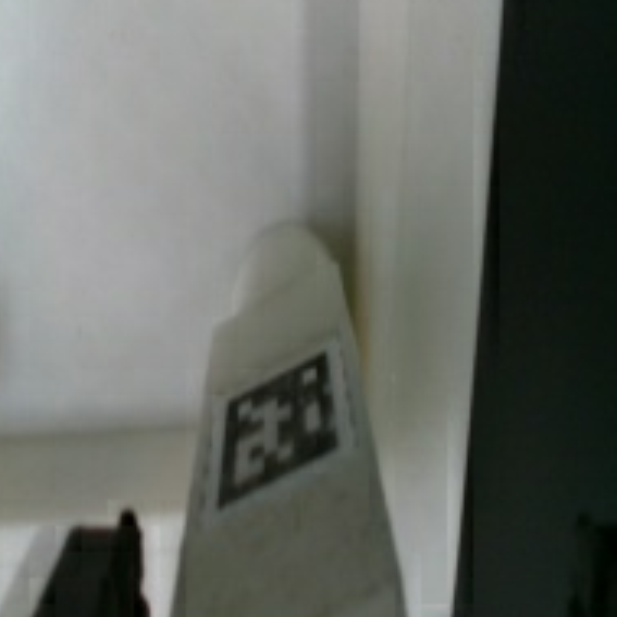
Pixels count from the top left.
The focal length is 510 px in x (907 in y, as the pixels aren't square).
**Question:** I need to know which is nearer the camera, pixel [249, 537] or pixel [164, 357].
**Answer:** pixel [249, 537]

**Question:** I'd like the distance from the camera to pixel [520, 115].
**Answer:** 14.4cm

**Question:** At what distance from the camera does pixel [288, 321] appear?
**Answer:** 11.4cm

**Question:** Depth order question: does pixel [288, 566] come after pixel [112, 357] going away from the camera?
**Answer:** nope

**Question:** is pixel [233, 50] further away than 19cm from cam
**Answer:** nope

